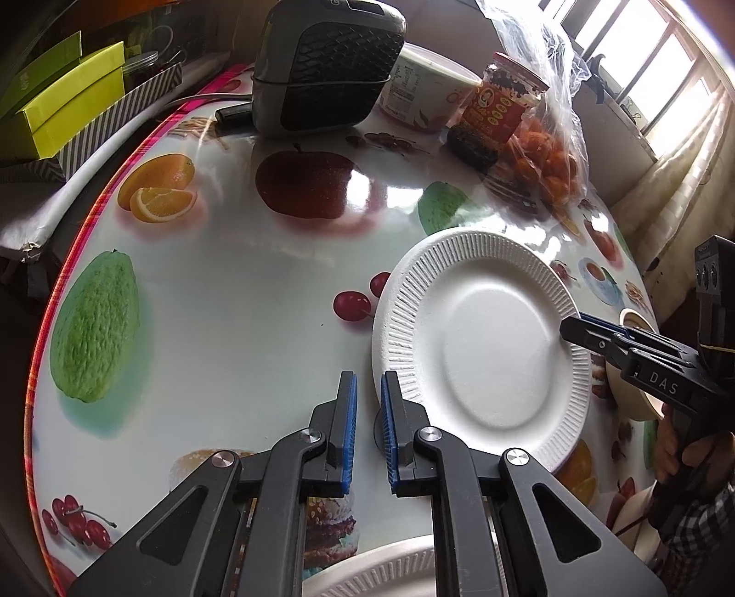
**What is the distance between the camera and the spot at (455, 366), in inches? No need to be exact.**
6 inches.

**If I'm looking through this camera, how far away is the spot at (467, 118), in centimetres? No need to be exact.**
24 centimetres.

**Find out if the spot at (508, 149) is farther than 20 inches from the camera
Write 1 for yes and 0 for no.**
0

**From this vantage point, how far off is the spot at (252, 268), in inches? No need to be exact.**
6 inches.

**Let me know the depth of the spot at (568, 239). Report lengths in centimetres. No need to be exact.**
28 centimetres.

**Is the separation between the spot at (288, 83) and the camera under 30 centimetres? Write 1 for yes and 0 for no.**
1

